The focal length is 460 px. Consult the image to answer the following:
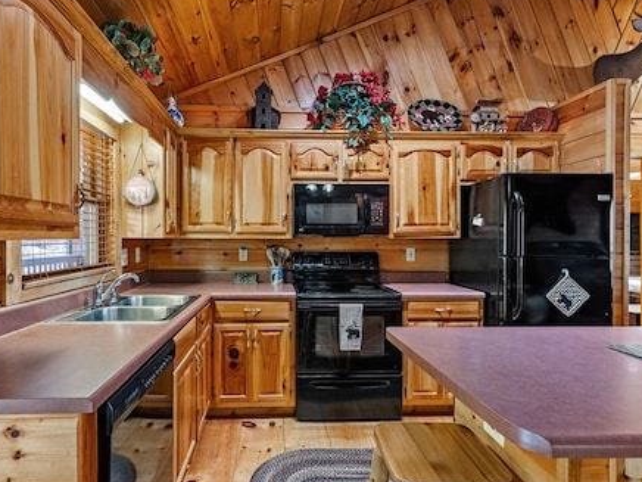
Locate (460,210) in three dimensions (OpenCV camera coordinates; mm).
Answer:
(1047, -235, 3586)

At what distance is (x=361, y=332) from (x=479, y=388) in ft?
6.89

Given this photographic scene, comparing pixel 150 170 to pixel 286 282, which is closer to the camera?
pixel 150 170

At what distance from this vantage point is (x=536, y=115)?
3.81m

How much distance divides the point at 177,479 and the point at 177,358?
0.56 meters

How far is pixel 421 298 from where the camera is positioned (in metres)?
3.25

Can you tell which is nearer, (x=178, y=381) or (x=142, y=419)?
(x=142, y=419)

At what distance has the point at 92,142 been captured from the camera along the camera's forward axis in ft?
8.35

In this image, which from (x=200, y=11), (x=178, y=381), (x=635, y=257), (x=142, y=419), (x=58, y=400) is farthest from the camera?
(x=635, y=257)

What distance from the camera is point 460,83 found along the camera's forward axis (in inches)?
157

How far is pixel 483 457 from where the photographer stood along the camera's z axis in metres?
1.28

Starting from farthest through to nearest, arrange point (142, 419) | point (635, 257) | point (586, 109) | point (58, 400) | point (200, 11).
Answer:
point (635, 257), point (586, 109), point (200, 11), point (142, 419), point (58, 400)

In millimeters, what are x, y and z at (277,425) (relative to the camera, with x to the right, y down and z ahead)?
(-300, 1238, 3050)

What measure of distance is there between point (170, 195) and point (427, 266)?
7.06 feet

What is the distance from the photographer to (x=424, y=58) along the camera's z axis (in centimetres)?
395

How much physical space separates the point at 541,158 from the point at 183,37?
2770 mm

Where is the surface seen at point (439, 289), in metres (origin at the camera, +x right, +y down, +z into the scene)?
(0.87, 0.36, 3.48)

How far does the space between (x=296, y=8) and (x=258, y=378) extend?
2565 mm

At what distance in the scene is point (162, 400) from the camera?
5.59 ft

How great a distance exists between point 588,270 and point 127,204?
299cm

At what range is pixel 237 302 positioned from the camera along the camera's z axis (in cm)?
308

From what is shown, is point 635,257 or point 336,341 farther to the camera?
point 635,257

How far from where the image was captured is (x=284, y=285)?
11.7 feet
